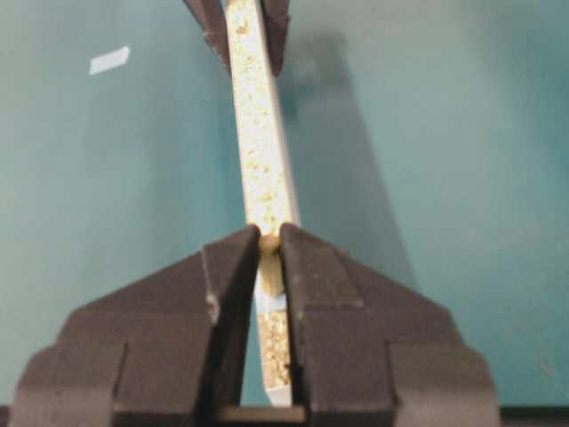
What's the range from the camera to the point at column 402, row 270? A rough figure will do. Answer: ~10 inches
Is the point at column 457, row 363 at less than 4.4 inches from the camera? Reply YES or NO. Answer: YES
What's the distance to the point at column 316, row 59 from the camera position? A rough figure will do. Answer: ~14 inches
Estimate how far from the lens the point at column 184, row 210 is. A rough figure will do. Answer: ~12 inches
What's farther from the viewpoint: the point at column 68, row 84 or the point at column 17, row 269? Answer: the point at column 68, row 84
